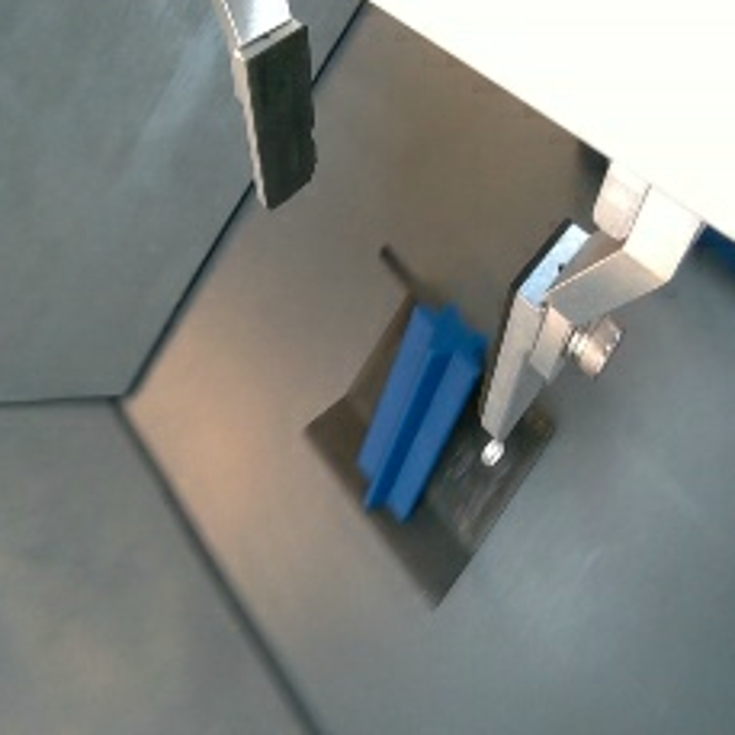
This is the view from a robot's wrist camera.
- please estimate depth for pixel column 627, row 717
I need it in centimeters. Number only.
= 28.8
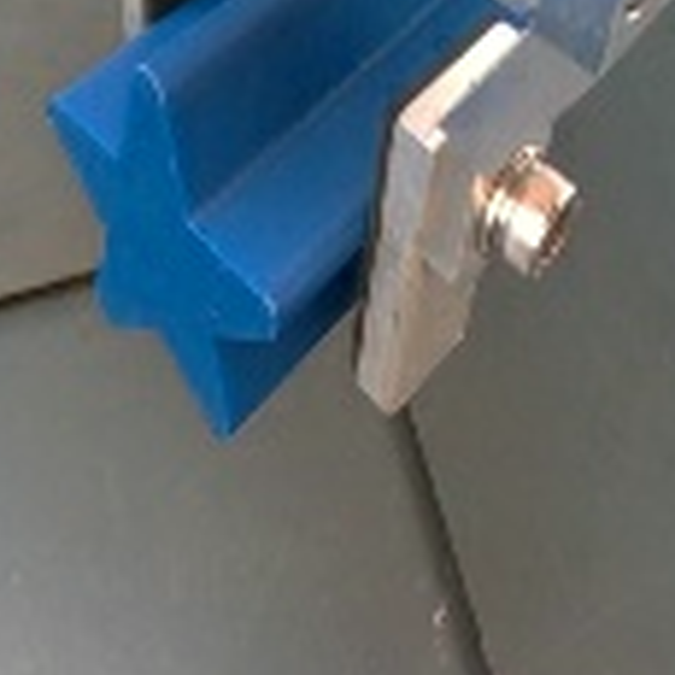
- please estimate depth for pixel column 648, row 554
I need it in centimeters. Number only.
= 26.9
